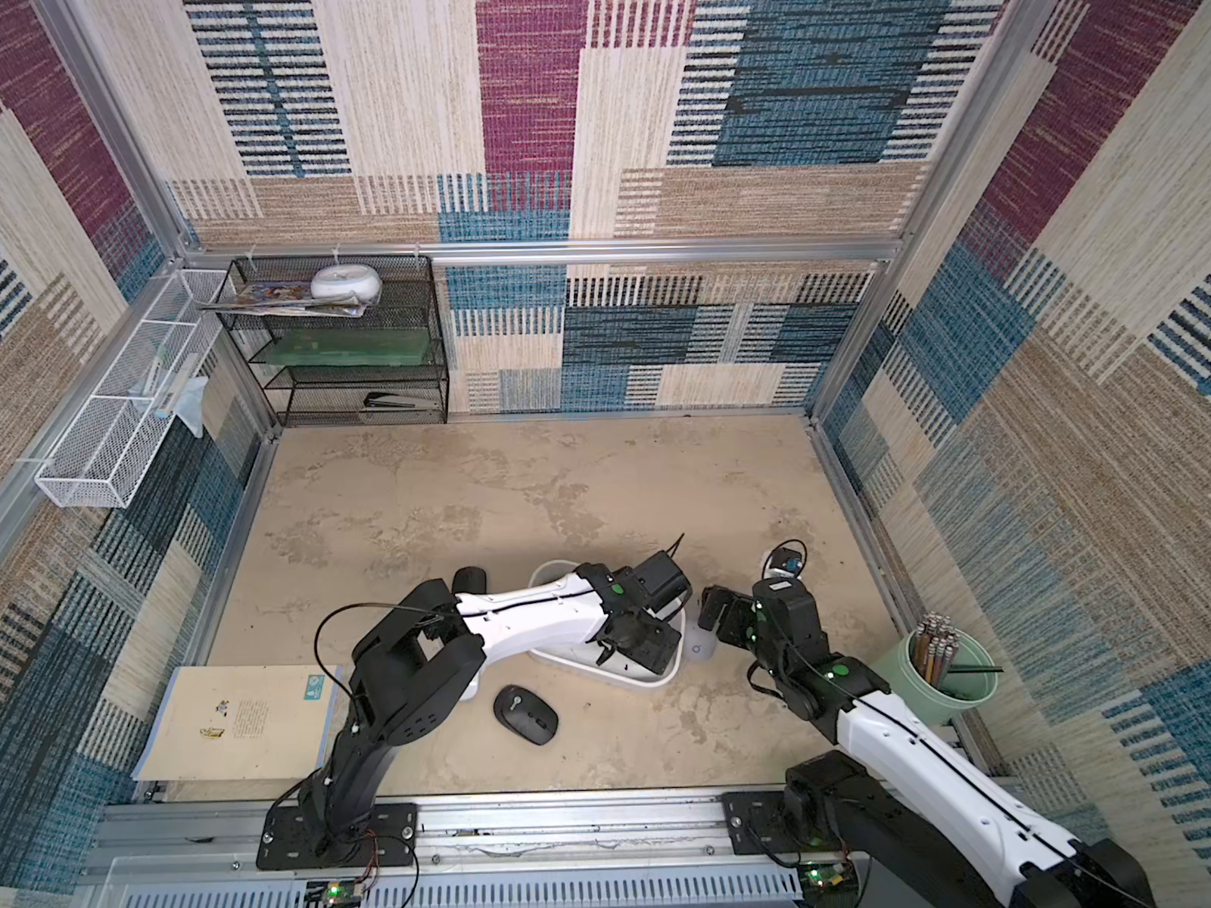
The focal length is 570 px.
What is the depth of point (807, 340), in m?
1.133
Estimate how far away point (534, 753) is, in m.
0.814
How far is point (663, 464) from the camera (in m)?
1.154
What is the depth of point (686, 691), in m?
0.870
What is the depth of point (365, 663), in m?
0.533
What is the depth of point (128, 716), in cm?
82.2
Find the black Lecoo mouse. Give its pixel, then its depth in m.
(519, 710), 0.828 m
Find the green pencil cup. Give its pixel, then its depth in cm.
(917, 659), 74.9 cm
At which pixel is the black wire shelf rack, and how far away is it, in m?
(324, 342), 0.998 m
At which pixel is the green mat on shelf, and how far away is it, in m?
(311, 348), 0.998 m
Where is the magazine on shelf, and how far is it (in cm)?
(284, 297), 93.5 cm
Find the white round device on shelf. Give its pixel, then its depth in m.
(360, 285), 0.899 m
